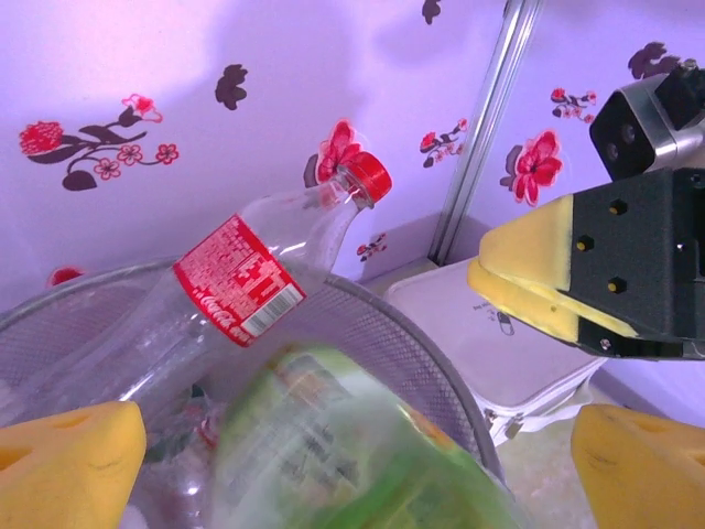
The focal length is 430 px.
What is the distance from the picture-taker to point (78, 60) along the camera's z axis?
1.064ft

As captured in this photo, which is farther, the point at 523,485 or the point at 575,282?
the point at 523,485

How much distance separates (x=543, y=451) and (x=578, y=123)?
439 millimetres

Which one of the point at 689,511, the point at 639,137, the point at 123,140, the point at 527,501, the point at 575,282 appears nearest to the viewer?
the point at 689,511

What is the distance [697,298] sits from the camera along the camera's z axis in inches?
5.67

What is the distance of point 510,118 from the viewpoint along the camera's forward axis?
26.34 inches

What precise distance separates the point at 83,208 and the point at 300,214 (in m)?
0.26

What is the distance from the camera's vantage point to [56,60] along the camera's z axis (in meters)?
0.32

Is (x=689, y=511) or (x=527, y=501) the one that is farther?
(x=527, y=501)

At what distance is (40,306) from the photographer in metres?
0.23

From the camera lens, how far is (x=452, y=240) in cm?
81.6

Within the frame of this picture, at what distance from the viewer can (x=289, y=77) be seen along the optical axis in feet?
1.46

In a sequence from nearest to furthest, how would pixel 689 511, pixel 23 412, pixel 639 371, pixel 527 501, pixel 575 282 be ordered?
pixel 689 511
pixel 575 282
pixel 23 412
pixel 527 501
pixel 639 371

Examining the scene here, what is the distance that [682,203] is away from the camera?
15.0 centimetres

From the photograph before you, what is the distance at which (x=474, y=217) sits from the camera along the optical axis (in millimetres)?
772

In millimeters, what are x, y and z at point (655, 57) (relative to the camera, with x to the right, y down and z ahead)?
(365, -248, 516)

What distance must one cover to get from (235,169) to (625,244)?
39.4 cm

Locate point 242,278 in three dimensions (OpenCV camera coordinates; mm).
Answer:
(-55, 7, 218)

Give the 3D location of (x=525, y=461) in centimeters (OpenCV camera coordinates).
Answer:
(20.6, 23.4, 51.0)

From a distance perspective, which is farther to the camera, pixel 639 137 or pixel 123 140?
pixel 123 140

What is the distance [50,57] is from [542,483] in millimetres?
620

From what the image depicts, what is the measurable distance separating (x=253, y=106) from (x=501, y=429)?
0.43 m

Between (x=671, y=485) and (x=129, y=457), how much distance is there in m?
0.10
